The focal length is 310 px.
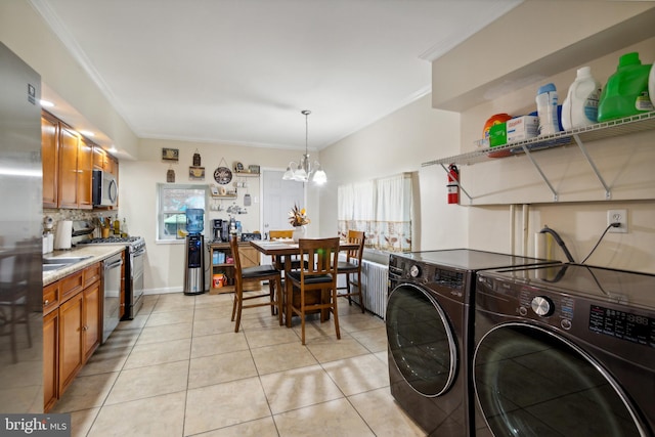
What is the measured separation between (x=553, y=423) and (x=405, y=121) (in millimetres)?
2913

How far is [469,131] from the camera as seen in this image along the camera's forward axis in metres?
2.43

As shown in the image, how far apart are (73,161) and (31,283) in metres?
2.27

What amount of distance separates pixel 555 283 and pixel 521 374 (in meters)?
0.37

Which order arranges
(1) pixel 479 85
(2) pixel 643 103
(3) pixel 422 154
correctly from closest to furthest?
1. (2) pixel 643 103
2. (1) pixel 479 85
3. (3) pixel 422 154

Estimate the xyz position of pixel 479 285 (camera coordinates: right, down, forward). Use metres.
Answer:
(0.67, 0.29, 1.36)

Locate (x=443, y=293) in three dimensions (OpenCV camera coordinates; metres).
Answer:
(0.58, 0.37, 1.54)

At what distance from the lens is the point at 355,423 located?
71.0 inches

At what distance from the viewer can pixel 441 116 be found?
2.87 m

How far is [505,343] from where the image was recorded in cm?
124

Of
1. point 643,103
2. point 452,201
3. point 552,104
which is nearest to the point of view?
point 643,103

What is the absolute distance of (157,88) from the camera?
3.06 meters

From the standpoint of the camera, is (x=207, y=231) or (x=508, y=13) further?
(x=207, y=231)

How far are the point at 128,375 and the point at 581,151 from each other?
10.9ft

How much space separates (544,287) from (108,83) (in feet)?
12.1

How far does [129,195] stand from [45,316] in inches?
134

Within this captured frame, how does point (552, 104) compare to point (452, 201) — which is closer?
point (552, 104)

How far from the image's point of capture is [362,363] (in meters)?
2.50

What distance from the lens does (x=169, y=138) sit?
191 inches

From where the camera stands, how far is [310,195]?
579 cm

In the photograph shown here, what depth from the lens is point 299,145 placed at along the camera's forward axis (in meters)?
5.55

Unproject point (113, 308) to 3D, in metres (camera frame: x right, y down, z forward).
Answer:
(-2.05, 0.86, 2.96)

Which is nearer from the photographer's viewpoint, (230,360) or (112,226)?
(230,360)
